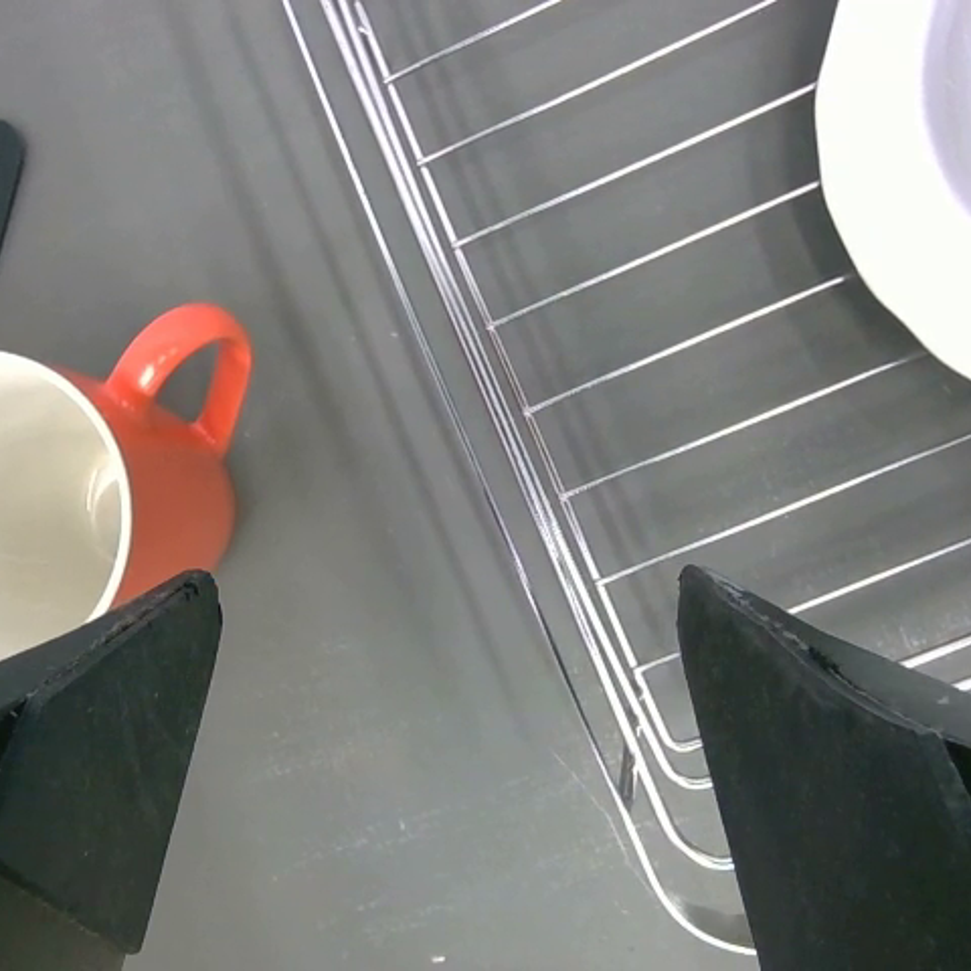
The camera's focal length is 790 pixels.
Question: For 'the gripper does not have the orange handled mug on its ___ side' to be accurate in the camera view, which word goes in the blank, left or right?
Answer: Right.

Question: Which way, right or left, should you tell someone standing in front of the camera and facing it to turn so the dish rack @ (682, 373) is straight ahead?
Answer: Left.

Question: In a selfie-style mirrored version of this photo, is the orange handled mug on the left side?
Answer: No.

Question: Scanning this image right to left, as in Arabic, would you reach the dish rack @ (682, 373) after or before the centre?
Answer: Before.

